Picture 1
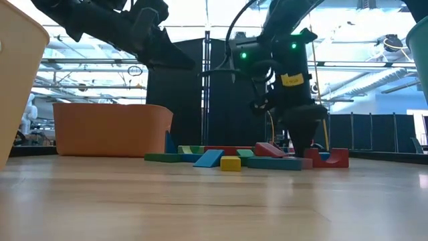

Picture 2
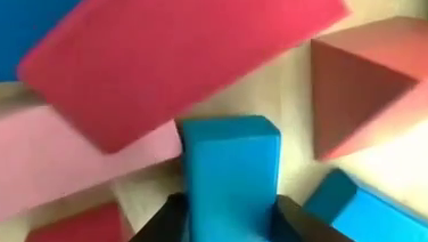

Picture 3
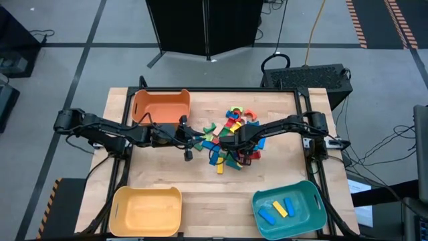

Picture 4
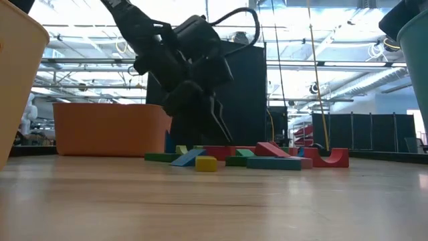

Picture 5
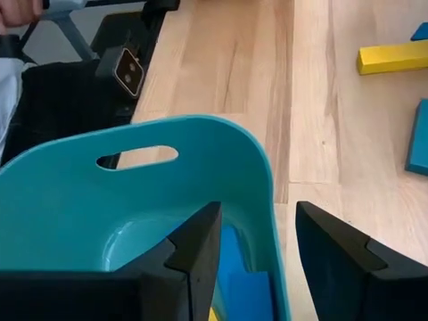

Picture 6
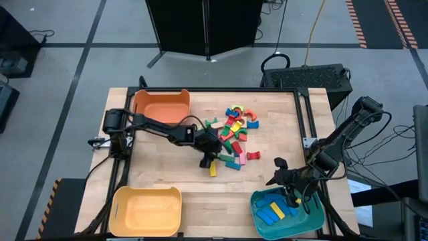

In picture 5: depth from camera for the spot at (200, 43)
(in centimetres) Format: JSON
{"result_cm": 38.4}
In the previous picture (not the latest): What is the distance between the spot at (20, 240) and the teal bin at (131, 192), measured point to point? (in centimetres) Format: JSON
{"result_cm": 8.1}
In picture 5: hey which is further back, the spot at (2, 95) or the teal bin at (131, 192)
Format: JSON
{"result": "spot at (2, 95)"}
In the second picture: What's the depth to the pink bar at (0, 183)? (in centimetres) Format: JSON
{"result_cm": 8.5}
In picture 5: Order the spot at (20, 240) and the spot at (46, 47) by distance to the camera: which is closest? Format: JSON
{"result": "spot at (20, 240)"}
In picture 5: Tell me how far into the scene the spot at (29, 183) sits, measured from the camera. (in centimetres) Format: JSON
{"result_cm": 20.3}
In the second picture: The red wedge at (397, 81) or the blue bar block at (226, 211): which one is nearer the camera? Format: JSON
{"result": "red wedge"}
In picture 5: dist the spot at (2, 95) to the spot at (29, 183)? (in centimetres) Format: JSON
{"result_cm": 48.9}
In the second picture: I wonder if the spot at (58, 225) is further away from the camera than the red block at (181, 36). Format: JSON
{"result": true}
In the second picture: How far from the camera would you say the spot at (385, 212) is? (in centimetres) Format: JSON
{"result_cm": 12.3}
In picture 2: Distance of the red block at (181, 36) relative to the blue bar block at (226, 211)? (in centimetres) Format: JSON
{"result_cm": 5.0}
